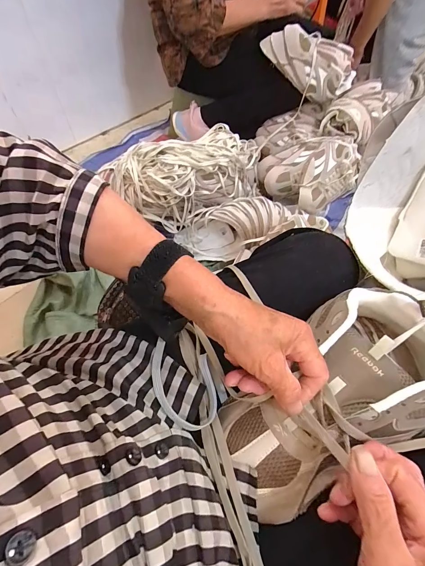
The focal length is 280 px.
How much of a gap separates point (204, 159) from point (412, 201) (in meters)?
0.53

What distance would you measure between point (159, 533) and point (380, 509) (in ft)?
0.44

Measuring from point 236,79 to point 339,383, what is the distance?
1137 millimetres

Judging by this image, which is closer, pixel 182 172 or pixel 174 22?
pixel 182 172

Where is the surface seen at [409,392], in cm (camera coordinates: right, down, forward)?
(15.0, 8.3, 21.7)

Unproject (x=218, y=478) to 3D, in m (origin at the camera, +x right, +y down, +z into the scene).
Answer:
(0.005, 0.172, 0.249)

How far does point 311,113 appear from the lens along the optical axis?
3.176 ft

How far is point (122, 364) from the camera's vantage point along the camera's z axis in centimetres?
27.6

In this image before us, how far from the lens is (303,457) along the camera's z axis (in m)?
0.24

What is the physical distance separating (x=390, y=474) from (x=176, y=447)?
0.15 meters

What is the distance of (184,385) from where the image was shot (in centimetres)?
26.9

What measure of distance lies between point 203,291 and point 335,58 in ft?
3.06

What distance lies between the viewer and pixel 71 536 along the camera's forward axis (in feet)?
0.43

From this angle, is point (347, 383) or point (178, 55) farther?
point (178, 55)

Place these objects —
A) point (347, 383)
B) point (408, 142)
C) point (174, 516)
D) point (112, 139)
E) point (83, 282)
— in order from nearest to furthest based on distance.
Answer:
1. point (174, 516)
2. point (347, 383)
3. point (408, 142)
4. point (83, 282)
5. point (112, 139)

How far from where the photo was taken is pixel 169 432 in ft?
0.78

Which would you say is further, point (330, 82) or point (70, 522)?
point (330, 82)

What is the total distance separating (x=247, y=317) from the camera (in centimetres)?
21.5

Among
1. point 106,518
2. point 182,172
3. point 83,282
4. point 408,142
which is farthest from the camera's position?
point 83,282

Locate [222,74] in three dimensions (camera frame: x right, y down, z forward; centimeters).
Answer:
(3.6, -73.4, 100.2)

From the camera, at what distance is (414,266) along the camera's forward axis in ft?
1.26

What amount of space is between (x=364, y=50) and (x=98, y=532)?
4.701 ft

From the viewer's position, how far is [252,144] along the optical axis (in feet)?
3.30
